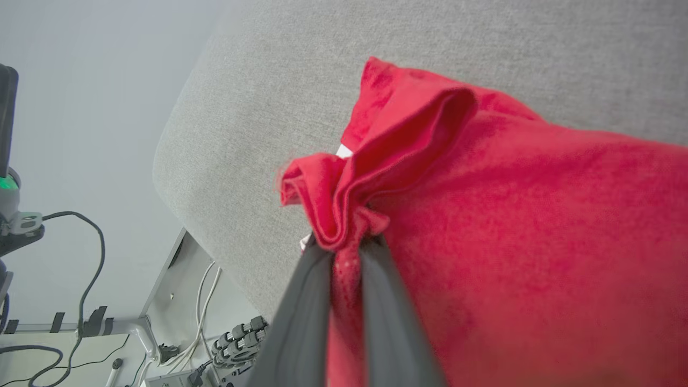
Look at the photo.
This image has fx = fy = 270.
(1) What distance is the spot at 377,66 from the camera at in centimeters?
Solution: 14.9
(2) How much distance separates the camera from the spot at 580,56 in centimeters?
Solution: 12.7
(3) Estimate the true distance between the spot at 368,27 and the spot at 332,22. I need it in centimeters.
Solution: 5.1
(4) I want to know how far the spot at 603,15 is from the camera. I need it in centimeters.
Solution: 12.6
(5) From where the camera sits, does the spot at 557,48 lie nearer than the spot at 368,27? (Y/N)
Solution: Y
(6) Give the depth of the spot at 332,22 relative to the camera. I need it in centimeters.
Solution: 25.3
